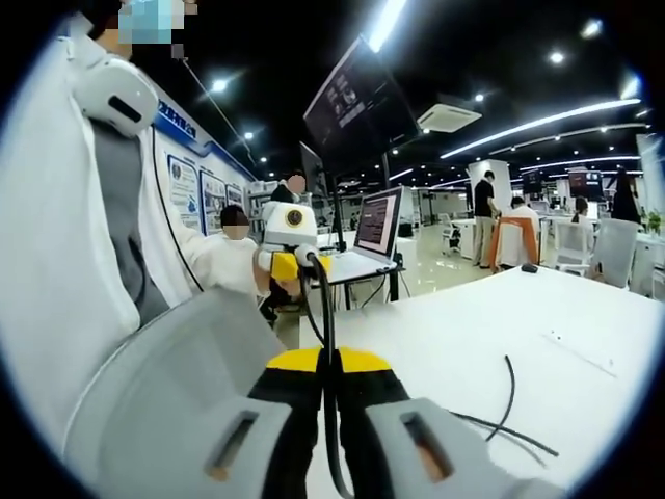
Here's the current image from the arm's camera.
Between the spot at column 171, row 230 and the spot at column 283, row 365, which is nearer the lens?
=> spot at column 283, row 365
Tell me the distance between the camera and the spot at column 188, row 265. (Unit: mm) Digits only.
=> 328
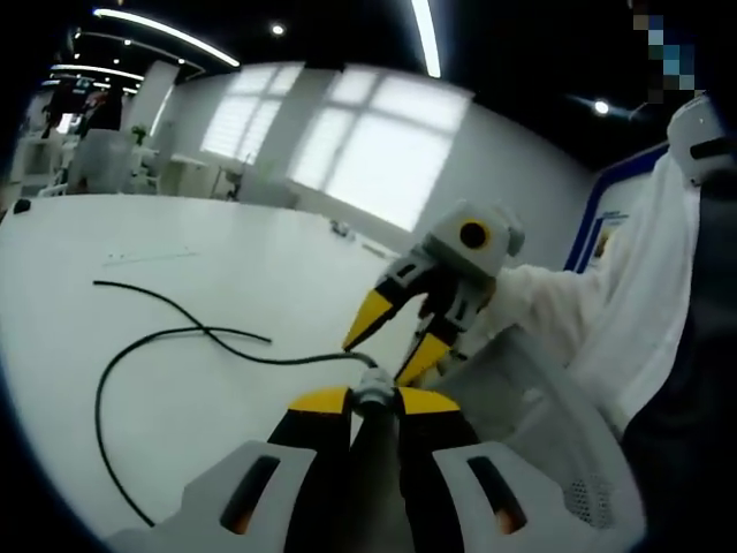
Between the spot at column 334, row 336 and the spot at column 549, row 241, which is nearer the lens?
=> spot at column 334, row 336
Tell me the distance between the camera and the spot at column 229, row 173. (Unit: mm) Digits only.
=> 2493
